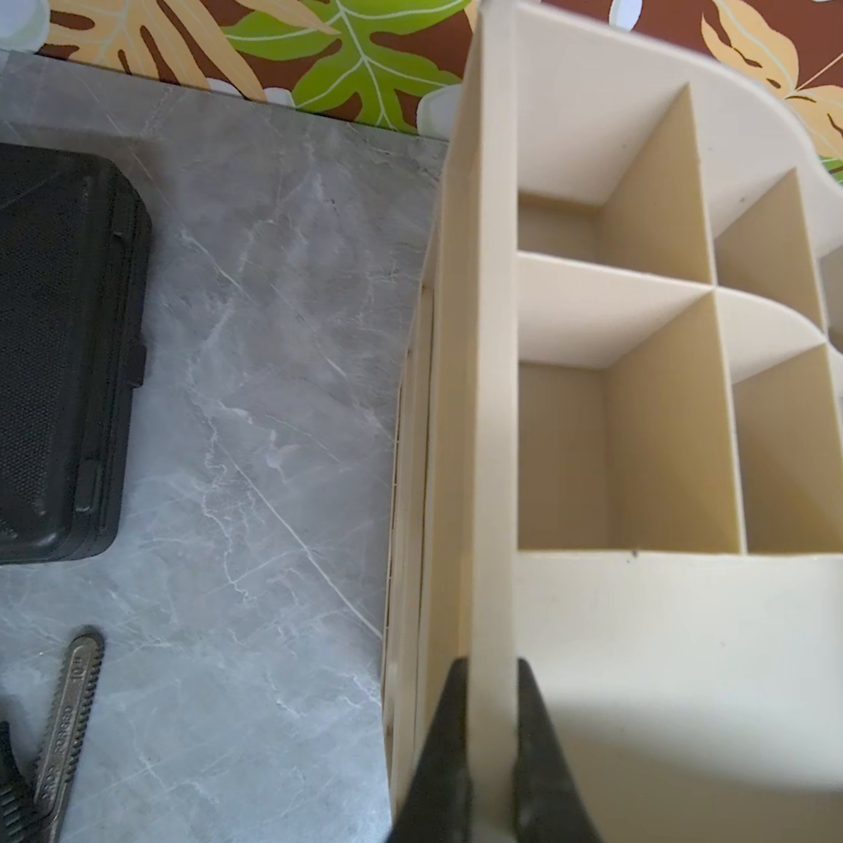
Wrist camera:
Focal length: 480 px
end effector tip to the screwdriver distance (mm):
326
